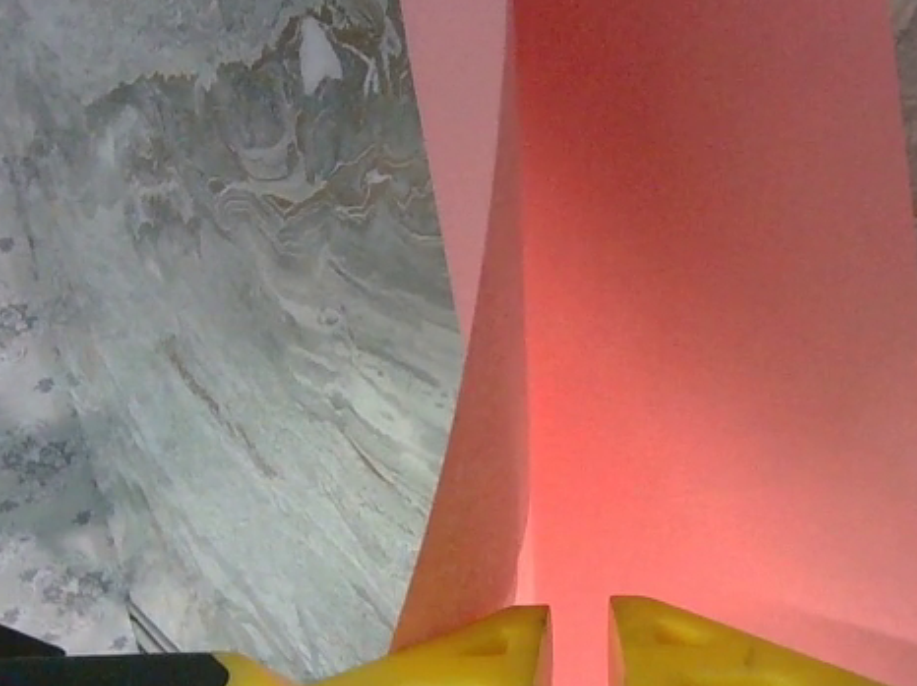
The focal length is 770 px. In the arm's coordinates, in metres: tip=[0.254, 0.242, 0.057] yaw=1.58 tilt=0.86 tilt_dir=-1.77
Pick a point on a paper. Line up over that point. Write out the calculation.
Paper: pixel (695, 429)
Spot straight below the gripper: (782, 520)
Offset right in the picture ≈ -0.017 m
Offset up in the picture ≈ 0.010 m
Picture right, in the arm's axes = (cos(yaw), sin(yaw)) = (cos(1.58), sin(1.58)) = (-0.009, 1.000)
Picture up, in the arm's axes = (-sin(yaw), cos(yaw)) = (-1.000, -0.009)
Move = offset right · picture right + offset up · picture up = -0.017 · (-0.009, 1.000) + 0.010 · (-1.000, -0.009) = (-0.010, -0.017) m
Target = tip + move = (0.254, 0.242) + (-0.010, -0.017) = (0.244, 0.225) m
Distance to move = √((-0.010)² + (-0.017)²) = 0.01972 m
Lined up before the move (within 0.02 m)? 0.01972 < 0.02, so yes
